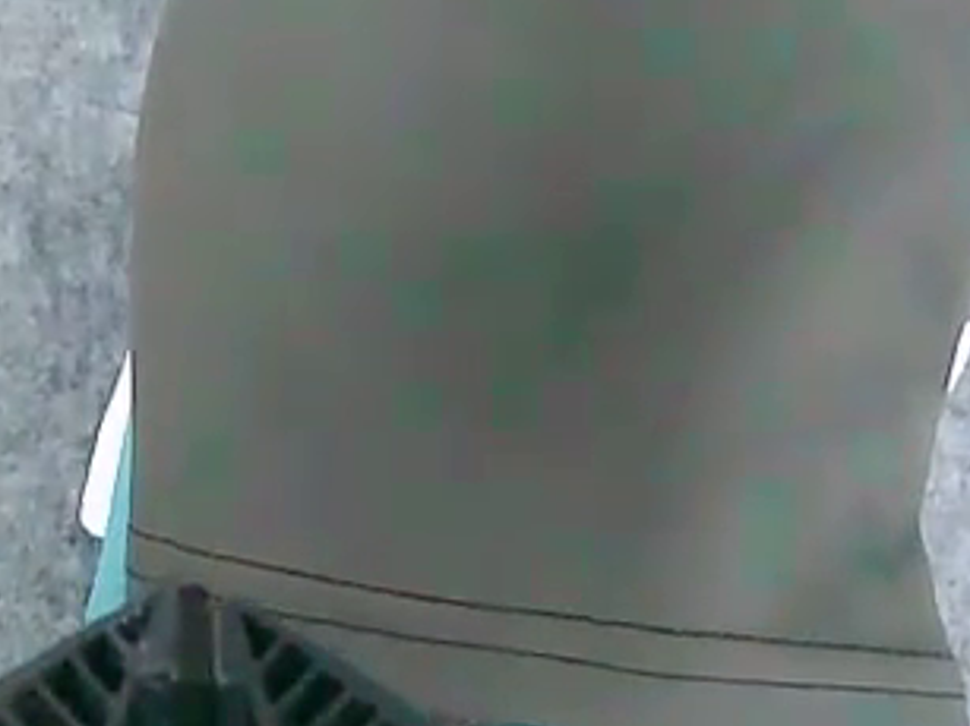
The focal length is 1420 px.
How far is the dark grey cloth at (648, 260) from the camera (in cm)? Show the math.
Real span ≈ 14.5 cm
Opposite edges: (141, 160), (960, 322)
Span in pixels = √((960 - 141)² + (322 - 160)²) = 835 px
Distance = focal length · real span / span in pixels = 1420 · 14.5 / 835 = 24.7 cm
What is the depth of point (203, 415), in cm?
23.6
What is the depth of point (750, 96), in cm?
24.3
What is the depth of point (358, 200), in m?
0.238
